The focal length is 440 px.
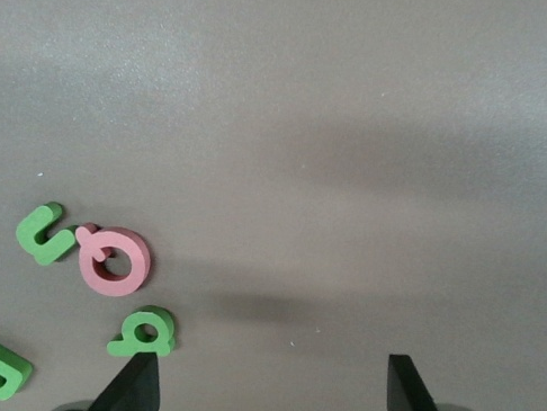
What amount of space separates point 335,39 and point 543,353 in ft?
0.609

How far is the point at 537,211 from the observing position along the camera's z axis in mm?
198

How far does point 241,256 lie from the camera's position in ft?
0.697

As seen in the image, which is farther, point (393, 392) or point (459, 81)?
point (459, 81)

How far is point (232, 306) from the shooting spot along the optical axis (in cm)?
21.8

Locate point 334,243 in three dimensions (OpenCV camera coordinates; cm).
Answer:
(3.0, 1.8, 20.8)

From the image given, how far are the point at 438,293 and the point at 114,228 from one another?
0.160 meters

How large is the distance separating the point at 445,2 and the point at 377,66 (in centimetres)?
3.8

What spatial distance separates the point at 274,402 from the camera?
228mm

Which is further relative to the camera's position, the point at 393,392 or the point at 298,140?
the point at 298,140

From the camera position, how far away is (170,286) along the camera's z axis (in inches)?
8.60

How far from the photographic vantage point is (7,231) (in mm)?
219

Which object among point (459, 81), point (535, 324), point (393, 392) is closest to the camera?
point (393, 392)

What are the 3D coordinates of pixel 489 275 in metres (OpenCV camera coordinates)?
(0.105, 0.034, 0.206)

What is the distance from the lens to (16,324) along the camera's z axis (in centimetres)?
22.9

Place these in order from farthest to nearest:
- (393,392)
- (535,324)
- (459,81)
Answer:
(535,324) → (459,81) → (393,392)

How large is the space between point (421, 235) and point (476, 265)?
31 mm

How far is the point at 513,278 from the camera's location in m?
0.205

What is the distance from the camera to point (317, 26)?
0.619 ft

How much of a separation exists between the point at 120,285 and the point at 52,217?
0.044m

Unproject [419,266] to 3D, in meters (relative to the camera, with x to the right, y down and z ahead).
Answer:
(0.071, 0.030, 0.207)

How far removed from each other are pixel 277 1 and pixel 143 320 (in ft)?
0.523

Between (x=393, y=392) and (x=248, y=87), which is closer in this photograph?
(x=393, y=392)
